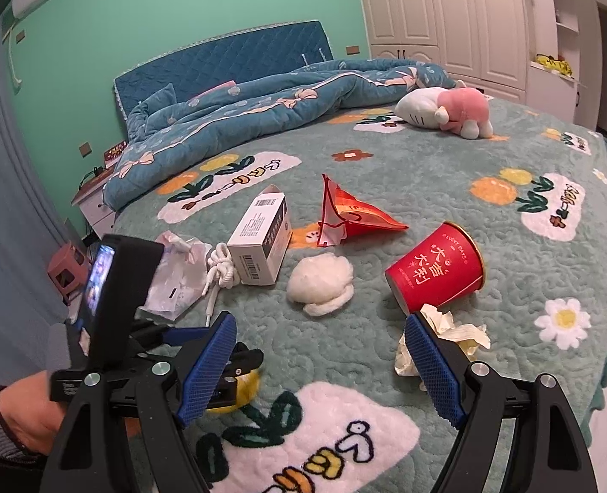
(1) Depth of the spot at (366, 330) from the viewer (cm)?
Solution: Around 23.6 cm
(2) How far off is the bunched blue duvet at (254, 104) from whoever took this picture (cm)?
Solution: Around 86.0 cm
(3) is the camera less than 30 cm away from the crumpled paper at (459, 333)
Yes or no?
Solution: Yes
(4) Given the spot at (132, 319) and the spot at (217, 402), return the one farther from the camera.
Solution: The spot at (217, 402)
